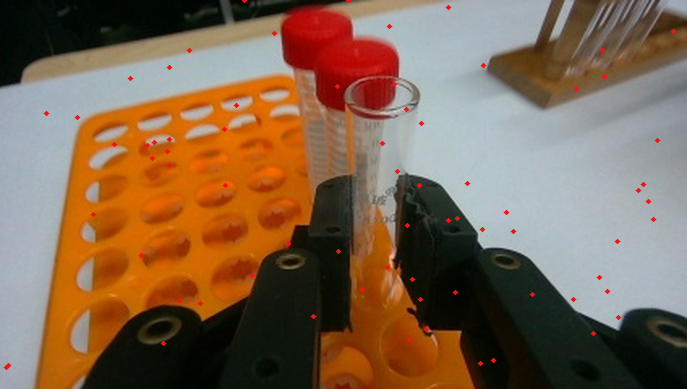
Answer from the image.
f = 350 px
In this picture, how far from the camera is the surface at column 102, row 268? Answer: 13.3 cm
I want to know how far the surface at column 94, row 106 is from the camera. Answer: 28.3 cm
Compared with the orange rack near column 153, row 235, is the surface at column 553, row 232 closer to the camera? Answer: No
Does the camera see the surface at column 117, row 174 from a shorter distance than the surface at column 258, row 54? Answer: Yes
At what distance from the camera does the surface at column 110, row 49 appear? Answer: 39.1 cm
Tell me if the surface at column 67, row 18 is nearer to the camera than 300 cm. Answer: Yes
